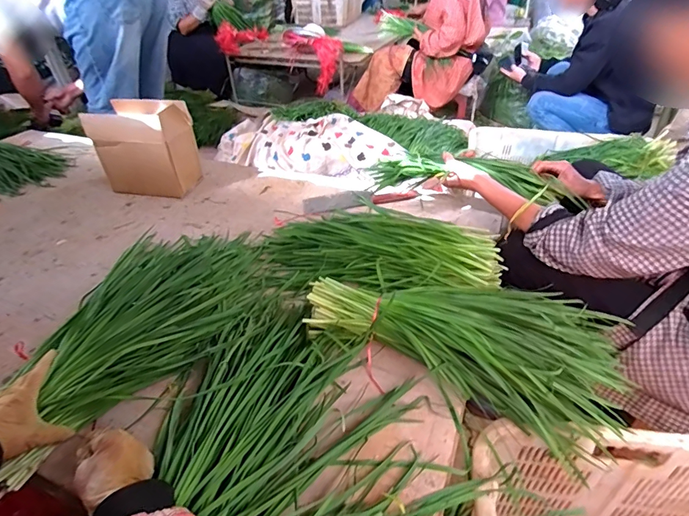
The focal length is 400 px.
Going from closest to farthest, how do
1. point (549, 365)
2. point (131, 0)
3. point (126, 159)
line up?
point (549, 365), point (126, 159), point (131, 0)

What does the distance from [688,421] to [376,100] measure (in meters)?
1.987

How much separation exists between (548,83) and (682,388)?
155.5cm

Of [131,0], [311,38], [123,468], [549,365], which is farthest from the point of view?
[311,38]

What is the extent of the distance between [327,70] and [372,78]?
24.6 cm

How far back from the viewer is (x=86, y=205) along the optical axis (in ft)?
3.662

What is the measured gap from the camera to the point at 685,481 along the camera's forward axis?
0.599m

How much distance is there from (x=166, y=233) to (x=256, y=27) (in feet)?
5.736

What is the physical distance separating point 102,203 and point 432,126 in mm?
1334

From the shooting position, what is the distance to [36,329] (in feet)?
2.482

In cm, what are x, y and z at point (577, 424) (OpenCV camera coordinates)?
(33.7, 24.0, 57.5)

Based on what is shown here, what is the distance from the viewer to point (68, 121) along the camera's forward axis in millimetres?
1968

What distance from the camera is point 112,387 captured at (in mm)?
583

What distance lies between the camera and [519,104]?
7.165 ft

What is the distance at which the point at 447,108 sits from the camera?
2237 millimetres

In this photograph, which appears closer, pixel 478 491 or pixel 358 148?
pixel 478 491

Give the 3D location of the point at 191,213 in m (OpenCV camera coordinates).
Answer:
(-0.398, -0.117, 1.061)

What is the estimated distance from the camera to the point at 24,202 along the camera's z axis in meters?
1.157

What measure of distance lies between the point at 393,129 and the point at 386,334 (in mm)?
1311

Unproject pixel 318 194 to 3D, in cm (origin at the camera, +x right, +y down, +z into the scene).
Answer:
(-6.9, -17.1, 108.6)

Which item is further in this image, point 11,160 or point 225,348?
point 11,160

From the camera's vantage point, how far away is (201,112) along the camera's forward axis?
7.526 ft

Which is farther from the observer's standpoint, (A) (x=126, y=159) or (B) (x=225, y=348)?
(A) (x=126, y=159)
